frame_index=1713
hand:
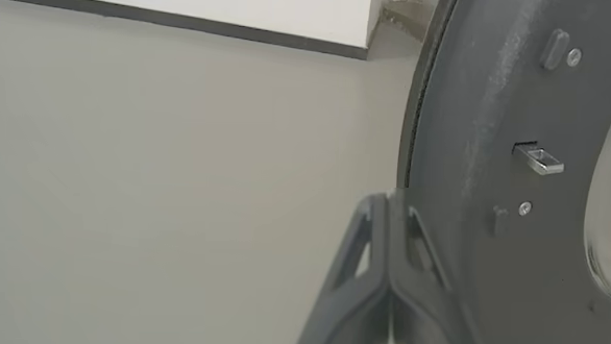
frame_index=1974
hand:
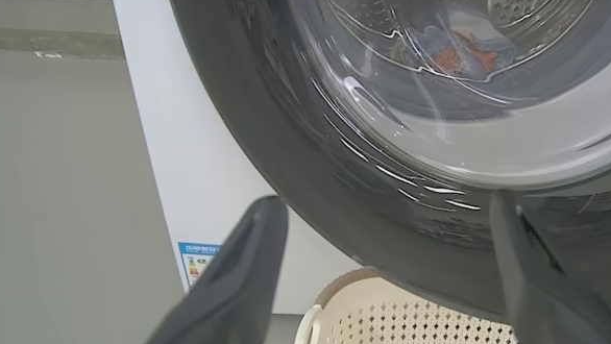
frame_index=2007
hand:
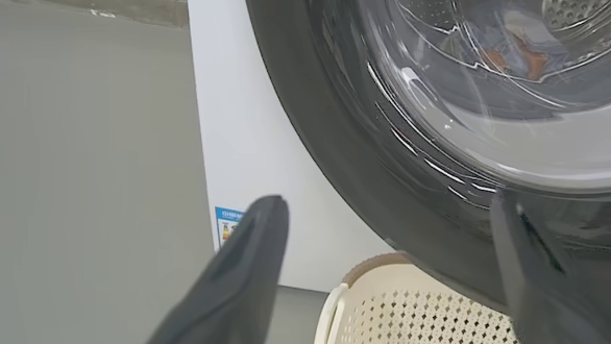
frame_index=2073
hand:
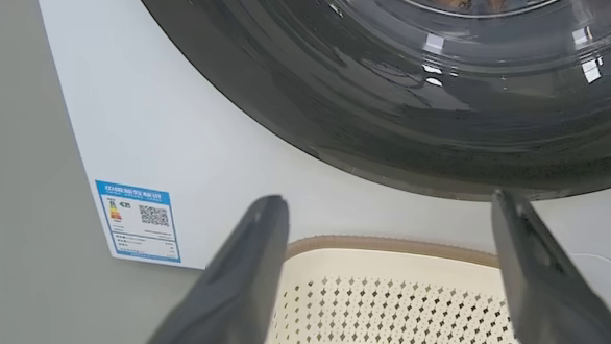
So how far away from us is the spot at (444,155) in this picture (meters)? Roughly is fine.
Approximately 0.35m.
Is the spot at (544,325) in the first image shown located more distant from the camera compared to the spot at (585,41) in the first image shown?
yes
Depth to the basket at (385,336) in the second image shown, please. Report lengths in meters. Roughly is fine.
About 0.58m.
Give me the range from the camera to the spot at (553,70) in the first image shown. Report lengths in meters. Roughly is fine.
About 0.18m.
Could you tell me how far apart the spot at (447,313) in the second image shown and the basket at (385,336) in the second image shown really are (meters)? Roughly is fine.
approx 0.07m
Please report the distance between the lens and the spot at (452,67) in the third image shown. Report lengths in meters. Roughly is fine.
Somewhere near 0.44m.
